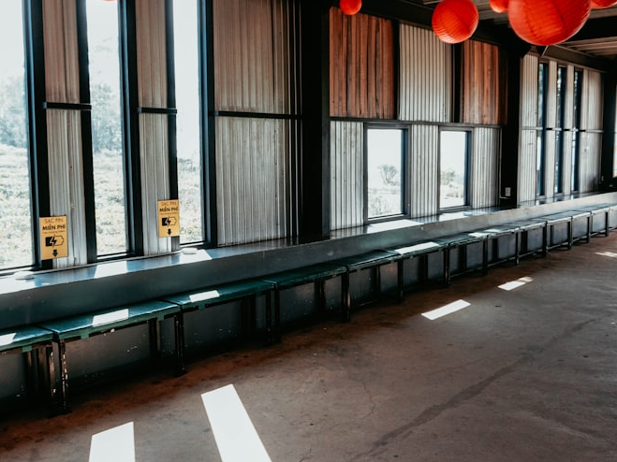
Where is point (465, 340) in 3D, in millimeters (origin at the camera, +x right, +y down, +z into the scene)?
(1516, 1064, 6175)

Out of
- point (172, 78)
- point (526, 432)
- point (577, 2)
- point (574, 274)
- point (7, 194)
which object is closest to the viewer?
point (577, 2)

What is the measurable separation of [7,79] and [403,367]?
3985 mm

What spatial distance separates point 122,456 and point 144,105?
3.20 metres

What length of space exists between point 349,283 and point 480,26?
17.9 feet

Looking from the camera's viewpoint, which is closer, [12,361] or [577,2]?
[577,2]

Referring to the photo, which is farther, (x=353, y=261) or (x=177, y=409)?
(x=353, y=261)

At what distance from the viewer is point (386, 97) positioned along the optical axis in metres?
8.55

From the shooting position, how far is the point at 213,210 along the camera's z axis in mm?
6428

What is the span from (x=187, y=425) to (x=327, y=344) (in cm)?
208

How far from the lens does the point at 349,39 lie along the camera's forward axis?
784 cm

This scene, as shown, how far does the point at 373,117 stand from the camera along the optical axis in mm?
8301

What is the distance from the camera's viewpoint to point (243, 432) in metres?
4.10

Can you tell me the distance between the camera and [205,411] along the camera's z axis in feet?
14.6

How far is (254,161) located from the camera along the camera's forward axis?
6.83 m

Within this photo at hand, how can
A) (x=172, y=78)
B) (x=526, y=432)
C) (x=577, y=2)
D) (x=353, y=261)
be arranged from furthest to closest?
(x=353, y=261) → (x=172, y=78) → (x=526, y=432) → (x=577, y=2)

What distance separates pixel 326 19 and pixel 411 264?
11.2ft

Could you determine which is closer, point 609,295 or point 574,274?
point 609,295

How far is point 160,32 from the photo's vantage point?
582 cm

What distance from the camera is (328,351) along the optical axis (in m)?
5.83

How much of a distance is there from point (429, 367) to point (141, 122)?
3.34 metres

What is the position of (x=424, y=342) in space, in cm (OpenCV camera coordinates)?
(111, 107, 610)

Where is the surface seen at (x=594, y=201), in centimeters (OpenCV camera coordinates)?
(609, -63, 1374)
